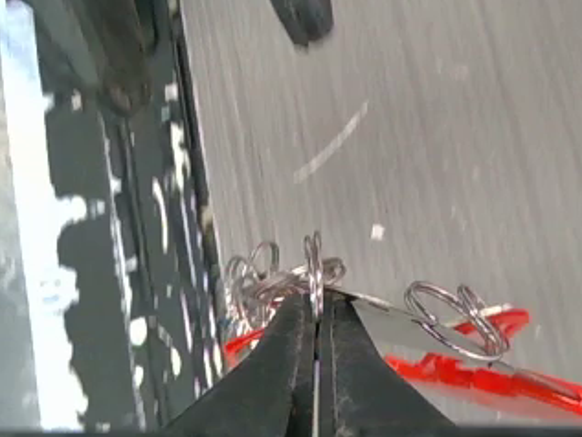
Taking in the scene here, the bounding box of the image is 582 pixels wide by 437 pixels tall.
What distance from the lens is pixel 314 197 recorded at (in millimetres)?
525

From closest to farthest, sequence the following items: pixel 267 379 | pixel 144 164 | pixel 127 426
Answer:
pixel 267 379, pixel 127 426, pixel 144 164

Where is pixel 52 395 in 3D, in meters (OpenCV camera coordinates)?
(-0.165, 0.123, 0.506)

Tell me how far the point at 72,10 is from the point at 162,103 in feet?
1.48

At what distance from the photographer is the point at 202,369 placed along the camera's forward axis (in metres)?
0.51

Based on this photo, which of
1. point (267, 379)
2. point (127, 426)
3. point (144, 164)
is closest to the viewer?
point (267, 379)

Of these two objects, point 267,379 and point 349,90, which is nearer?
point 267,379

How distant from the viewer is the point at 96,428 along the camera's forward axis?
501 mm

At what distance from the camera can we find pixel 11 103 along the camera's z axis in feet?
1.78

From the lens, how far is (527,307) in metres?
0.51

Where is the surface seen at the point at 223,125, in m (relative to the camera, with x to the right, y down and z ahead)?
(-0.050, -0.068, 0.537)

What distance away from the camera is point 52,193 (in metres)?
0.53

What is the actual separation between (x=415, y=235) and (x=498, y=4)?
0.19 m

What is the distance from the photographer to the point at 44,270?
521mm

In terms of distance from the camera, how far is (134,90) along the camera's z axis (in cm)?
10.5

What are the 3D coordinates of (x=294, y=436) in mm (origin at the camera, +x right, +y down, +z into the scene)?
(0, 23, 77)

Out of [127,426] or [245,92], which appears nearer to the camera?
[127,426]

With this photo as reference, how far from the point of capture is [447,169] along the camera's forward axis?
0.53 meters

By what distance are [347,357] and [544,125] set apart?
47.0cm

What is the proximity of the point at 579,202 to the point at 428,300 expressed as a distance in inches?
5.26

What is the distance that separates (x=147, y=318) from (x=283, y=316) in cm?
40.4

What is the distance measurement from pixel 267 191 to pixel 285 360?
0.43 metres

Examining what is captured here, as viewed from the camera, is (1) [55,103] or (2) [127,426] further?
(1) [55,103]
